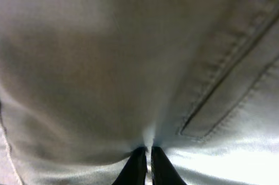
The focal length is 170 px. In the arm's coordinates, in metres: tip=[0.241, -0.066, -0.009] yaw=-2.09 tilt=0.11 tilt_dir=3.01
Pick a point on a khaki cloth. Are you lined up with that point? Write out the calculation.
Khaki cloth: at (83, 79)
Going straight down, the gripper lands at: (146, 147)
Offset right in the image ≈ -0.026 m
Offset up in the image ≈ 0.046 m
Image right, in the arm's axes = (cos(yaw), sin(yaw)) = (cos(-2.09), sin(-2.09)) = (-0.496, -0.868)
Image up, in the arm's axes = (-sin(yaw), cos(yaw)) = (0.868, -0.496)
Move = offset right × image right + offset up × image up = -0.026 × (-0.496, -0.868) + 0.046 × (0.868, -0.496) = (0.053, 0.000) m
Target = tip + move = (0.241, -0.066) + (0.053, 0.000) = (0.294, -0.066) m
Length of the move = √(0.053² + 0.000²) = 0.053 m
Lined up (within 0.02 m)? 0.053 ≥ 0.02, so no
